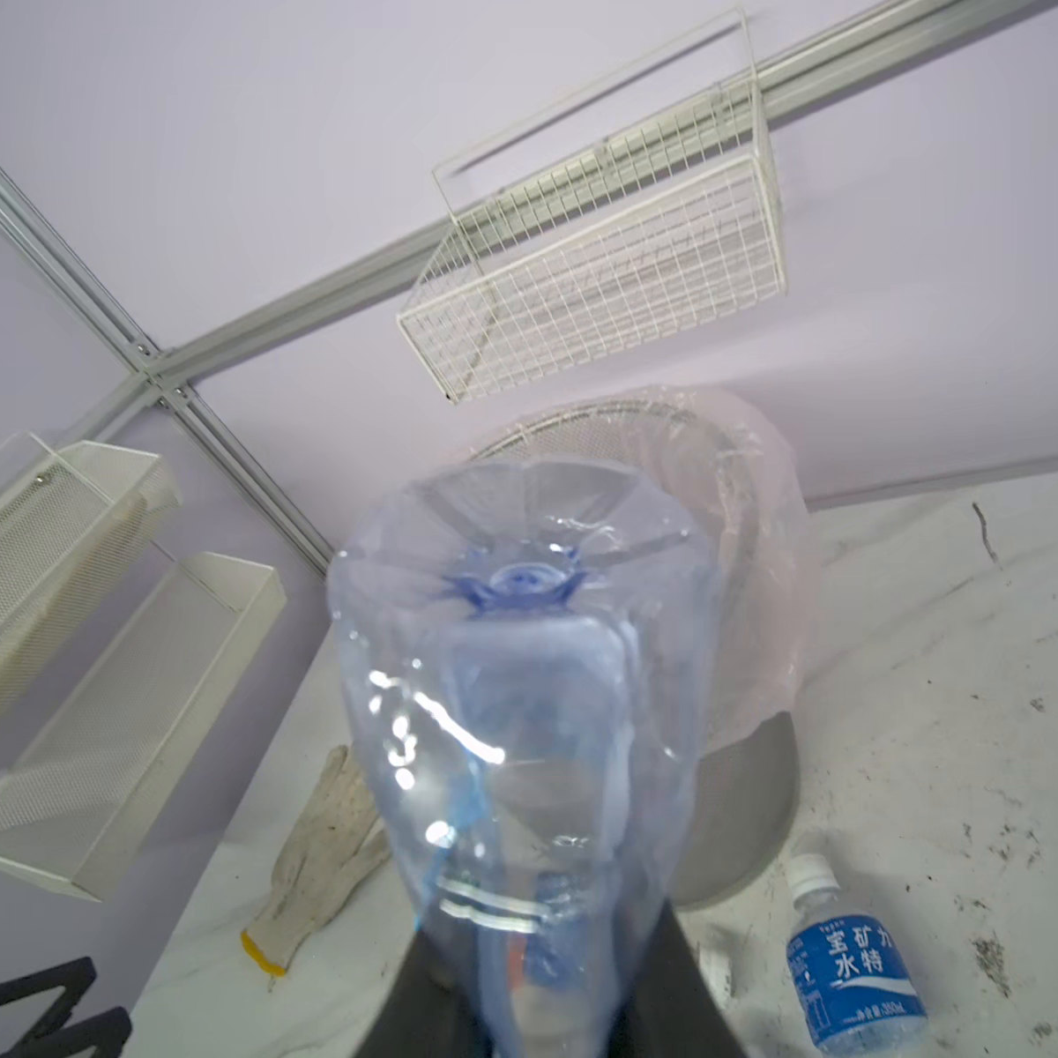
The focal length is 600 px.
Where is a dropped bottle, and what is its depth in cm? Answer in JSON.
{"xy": [860, 1001], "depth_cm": 32.7}
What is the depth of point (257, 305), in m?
0.673
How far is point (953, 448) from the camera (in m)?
0.603
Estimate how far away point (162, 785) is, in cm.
58.0
